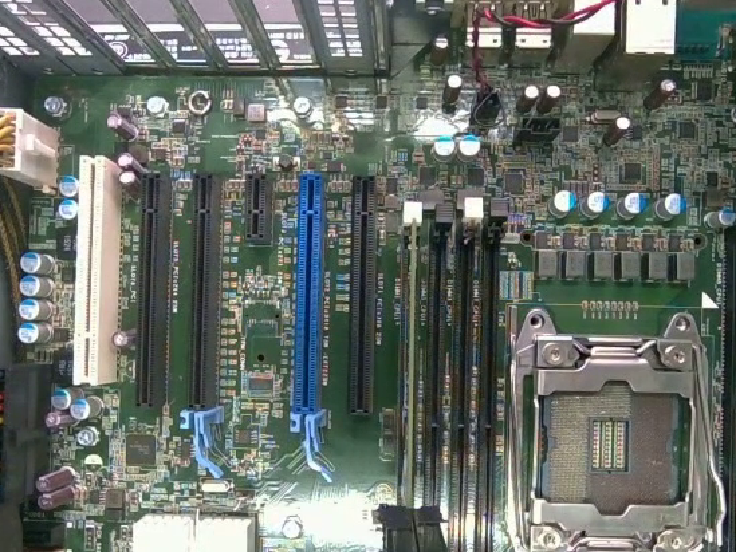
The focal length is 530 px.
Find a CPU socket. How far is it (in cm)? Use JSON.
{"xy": [614, 468], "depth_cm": 20.0}
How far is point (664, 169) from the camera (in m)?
0.204
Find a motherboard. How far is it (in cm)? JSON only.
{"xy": [357, 295], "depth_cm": 20.4}
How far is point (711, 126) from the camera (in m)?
0.203
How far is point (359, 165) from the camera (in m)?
0.207
